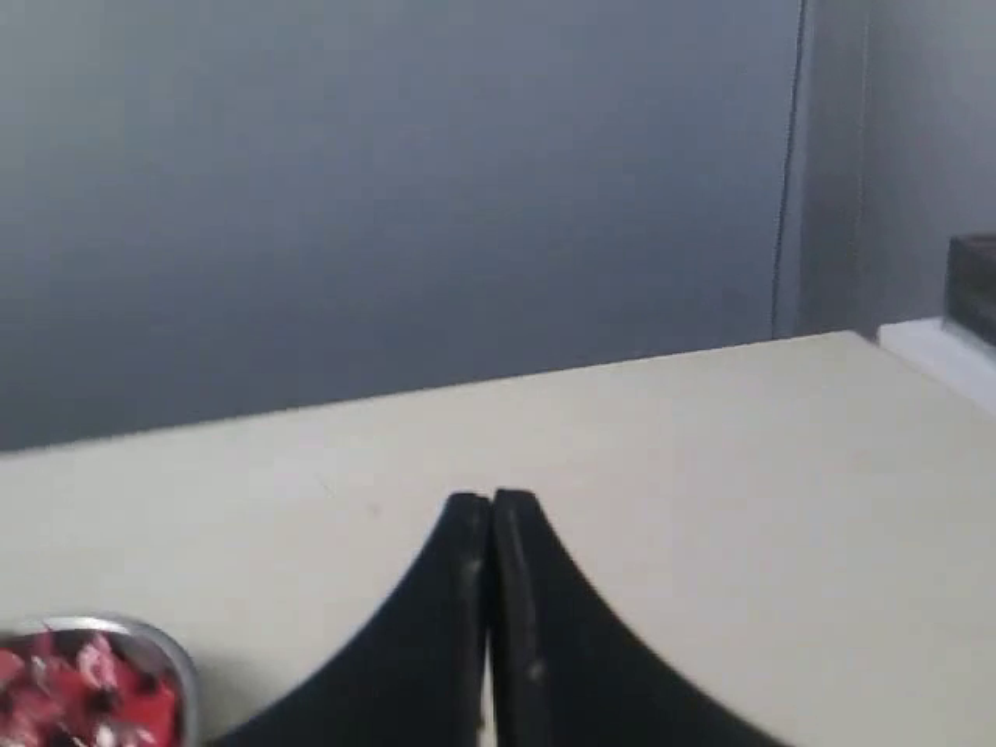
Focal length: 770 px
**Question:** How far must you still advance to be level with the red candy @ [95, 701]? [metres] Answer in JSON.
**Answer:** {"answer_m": 0.193}

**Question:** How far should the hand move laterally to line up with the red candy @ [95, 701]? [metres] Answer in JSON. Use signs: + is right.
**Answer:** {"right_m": -0.192}

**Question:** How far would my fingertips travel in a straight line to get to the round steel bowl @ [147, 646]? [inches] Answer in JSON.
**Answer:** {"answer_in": 13.8}

